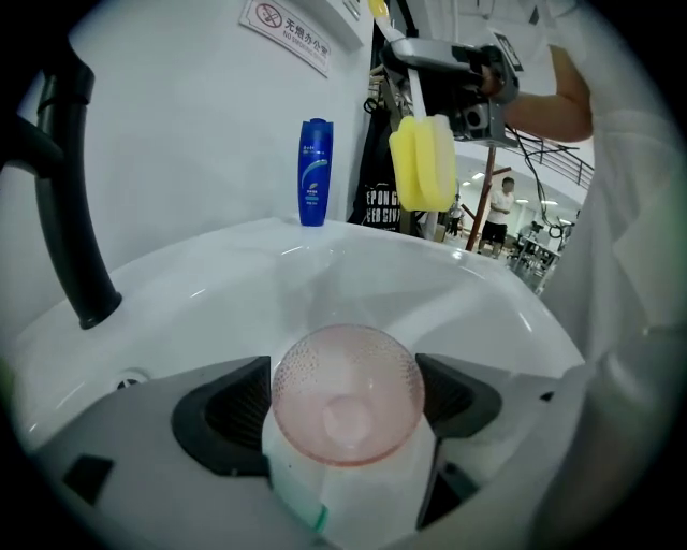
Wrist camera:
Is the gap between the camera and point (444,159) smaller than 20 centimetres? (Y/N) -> Y.
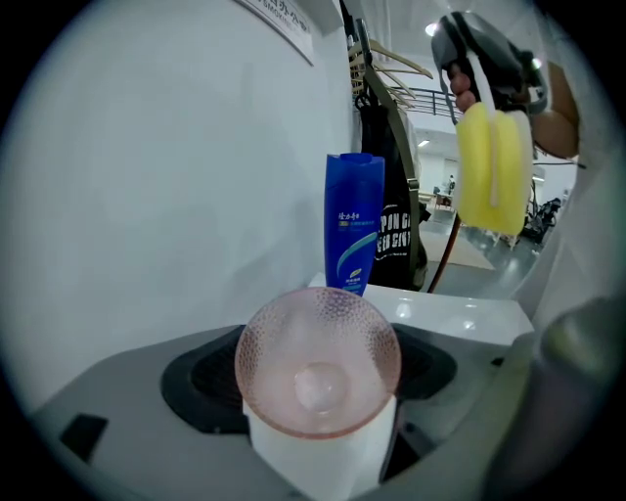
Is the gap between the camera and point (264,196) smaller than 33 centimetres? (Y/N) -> Y.
